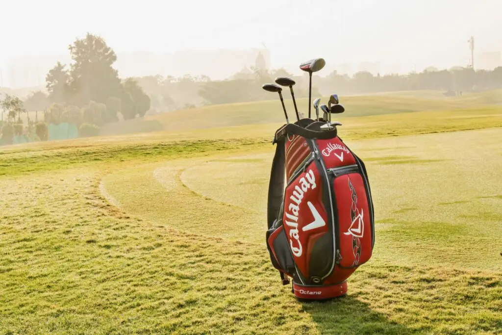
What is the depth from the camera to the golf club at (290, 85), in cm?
409.8
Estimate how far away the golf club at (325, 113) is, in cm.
412.9
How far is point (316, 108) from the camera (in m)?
4.252
